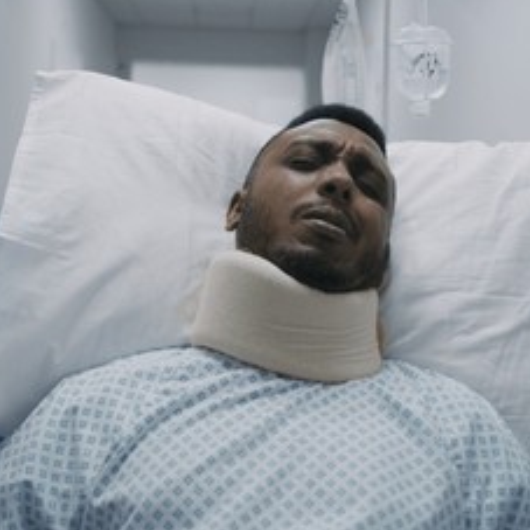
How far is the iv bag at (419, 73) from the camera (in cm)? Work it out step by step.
Edge pixels: (420, 23), (420, 114)
Real span ≈ 23.2 cm
Span in the image = 114 − 23 = 91 px
Focal length ≈ 750 px
Depth = focal length × real span ÷ span in the image = 750 × 23.2 ÷ 91 = 191.2 cm
